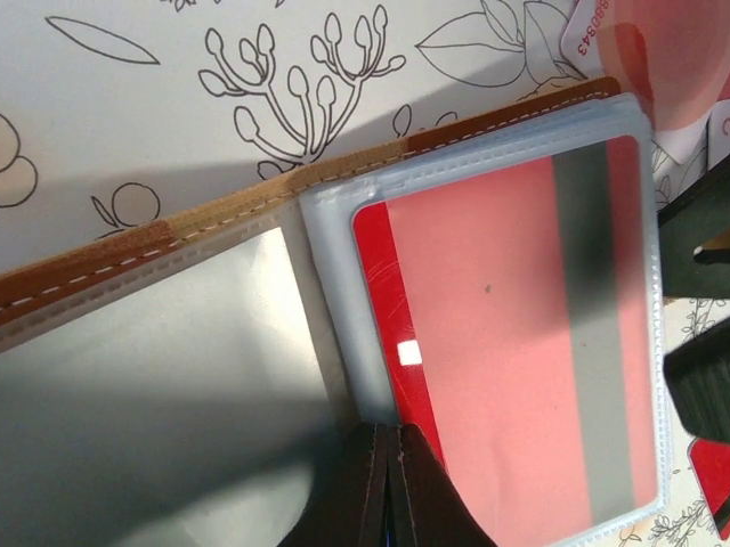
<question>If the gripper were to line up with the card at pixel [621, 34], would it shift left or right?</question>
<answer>right</answer>
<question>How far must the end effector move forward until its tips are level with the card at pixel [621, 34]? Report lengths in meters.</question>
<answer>0.053</answer>
